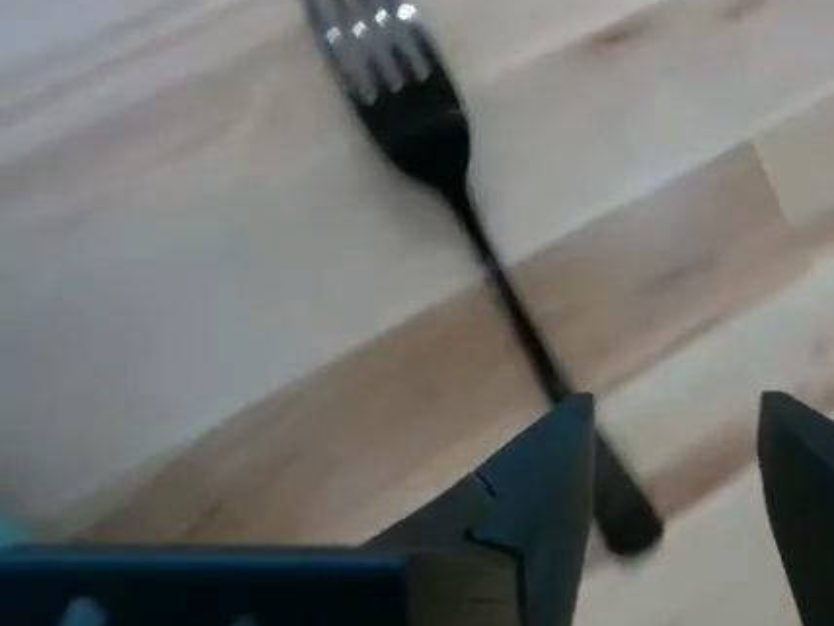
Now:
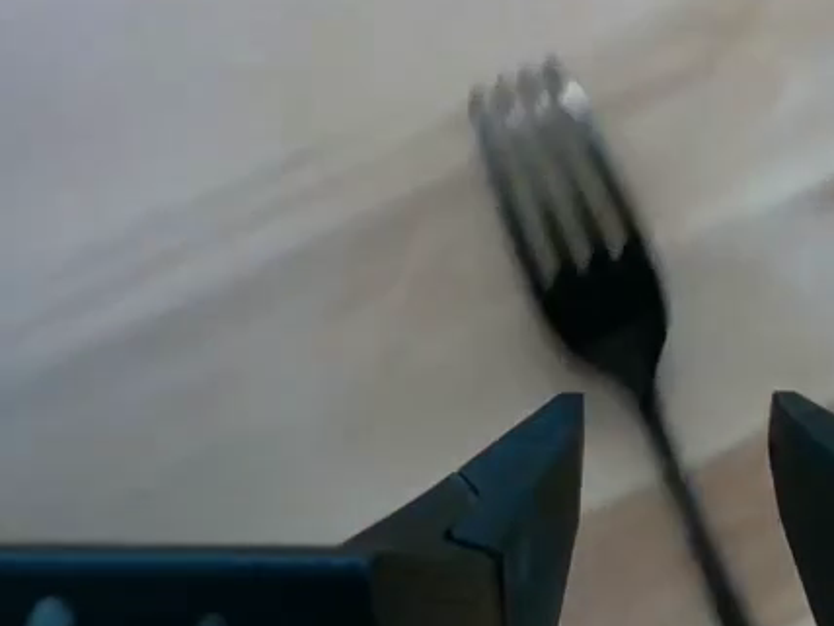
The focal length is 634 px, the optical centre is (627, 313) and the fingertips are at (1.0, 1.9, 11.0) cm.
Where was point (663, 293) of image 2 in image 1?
[468, 123]
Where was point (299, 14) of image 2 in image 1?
out of view
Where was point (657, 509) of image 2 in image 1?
[485, 305]
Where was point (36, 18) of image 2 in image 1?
out of view
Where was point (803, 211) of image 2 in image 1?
[572, 60]
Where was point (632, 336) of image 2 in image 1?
[446, 159]
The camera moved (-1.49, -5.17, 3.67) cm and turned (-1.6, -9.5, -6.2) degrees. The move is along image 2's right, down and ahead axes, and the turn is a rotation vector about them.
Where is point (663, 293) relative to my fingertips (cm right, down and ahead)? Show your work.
Match in image 1: (468, 123)
Lens distortion: small
With the camera's turn undone = (468, 123) rotated by (1.6, 9.5, 6.2) degrees = (597, 98)
Disparity in y = 98 - 293 = -195 px
Pixels from centre = 98 - 313 = -215 px
Depth = (focal length · move down - pixels from centre · move ahead) / disparity = (634 · (-5.17) - (-215) · 3.67) / (-195) = (-3277.78 - (-789.05)) / (-195) = -2488.73 / (-195) = 12.8 cm
Right of the camera = (x - centre x) · depth / focal length = (663 - 627) · 12.8 / 634 = 0.7 cm
Down from the camera = (y - centre y) · depth / focal length = (293 - 313) · 12.8 / 634 = -0.4 cm
From the fingertips = (right, down, depth) - fingertips = (0.7, -0.4, 12.8) - (1.0, 1.9, 11.0) = (-0.3, -2.3, 1.8) cm
Would the fingertips close on that exact spot? no
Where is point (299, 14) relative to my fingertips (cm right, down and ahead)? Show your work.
Match in image 1: out of view, so can't triangulate
Depth ≈ 11.6 cm
Right of the camera = (x - centre x) · depth / focal length = (299 - 627) · 11.6 / 634 = -6.0 cm
Down from the camera = (y - centre y) · depth / focal length = (14 - 313) · 11.6 / 634 = -5.5 cm
From the fingertips = (right, down, depth) - fingertips = (-6.0, -5.5, 11.6) - (1.0, 1.9, 11.0) = (-7.0, -7.4, 0.6) cm
Would the fingertips close on that exact spot? no
